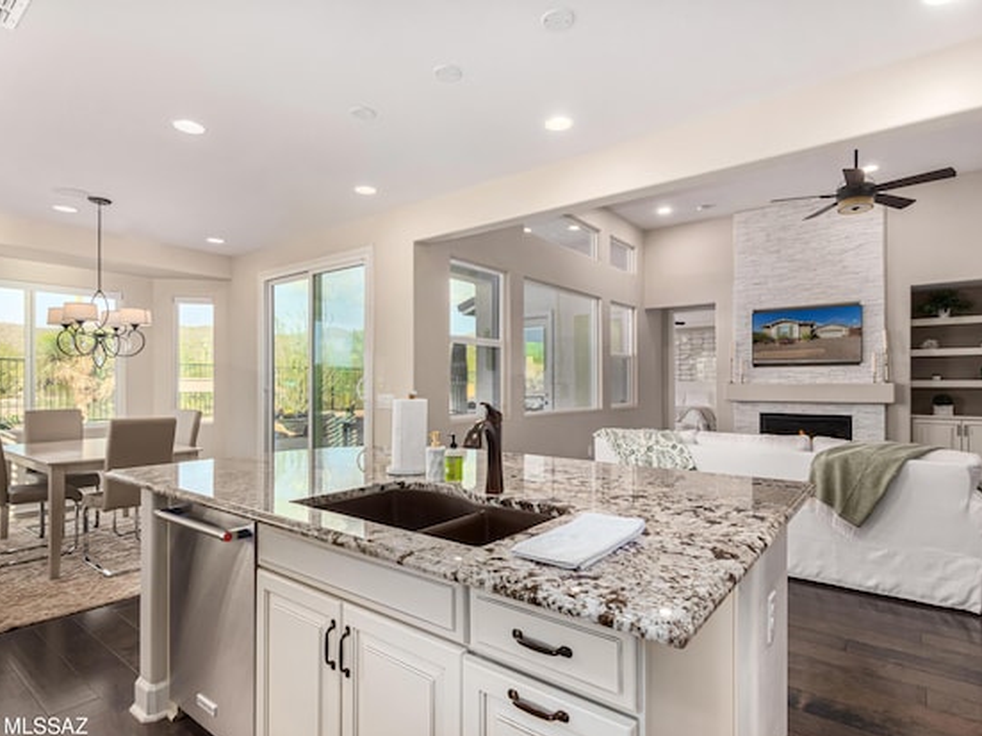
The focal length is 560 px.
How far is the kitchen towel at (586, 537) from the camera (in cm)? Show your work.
Opposite edges: (512, 551), (645, 524)
Actual size ≈ 28.9 cm
Apparent size = √((645 - 512)² + (551 - 524)²) = 136 px
Distance = focal length · actual size / apparent size = 560 · 28.9 / 136 = 119.0 cm
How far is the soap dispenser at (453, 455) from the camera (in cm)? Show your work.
Opposite edges: (455, 434), (453, 482)
Actual size ≈ 17.9 cm
Apparent size = √((455 - 453)² + (482 - 434)²) = 48 px
Distance = focal length · actual size / apparent size = 560 · 17.9 / 48 = 208.8 cm
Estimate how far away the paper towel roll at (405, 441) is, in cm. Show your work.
Opposite edges: (411, 397), (406, 476)
Actual size ≈ 29.2 cm
Apparent size = √((411 - 406)² + (476 - 397)²) = 79 px
Distance = focal length · actual size / apparent size = 560 · 29.2 / 79 = 207.0 cm
